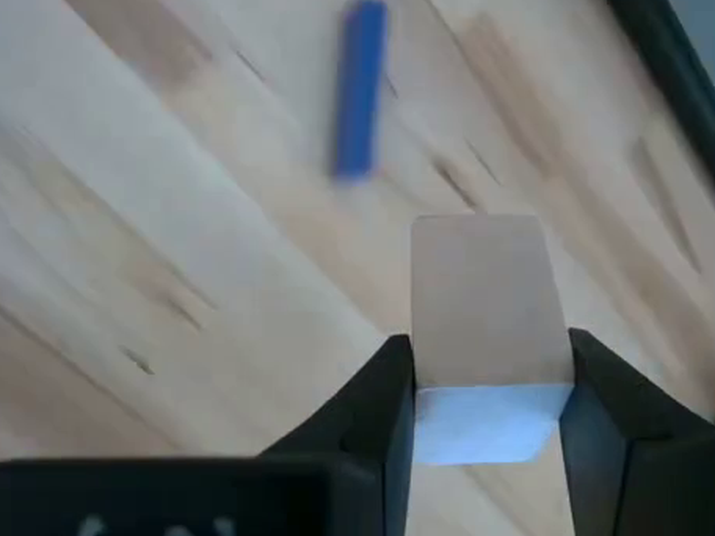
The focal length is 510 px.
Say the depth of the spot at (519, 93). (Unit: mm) 265 mm
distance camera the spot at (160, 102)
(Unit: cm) 21.5 cm
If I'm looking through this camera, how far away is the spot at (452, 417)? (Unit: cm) 9.3 cm
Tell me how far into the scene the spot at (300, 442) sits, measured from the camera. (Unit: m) 0.064 m
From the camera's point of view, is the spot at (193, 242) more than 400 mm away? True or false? false
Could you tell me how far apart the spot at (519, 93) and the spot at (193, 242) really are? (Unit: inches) 7.0 in
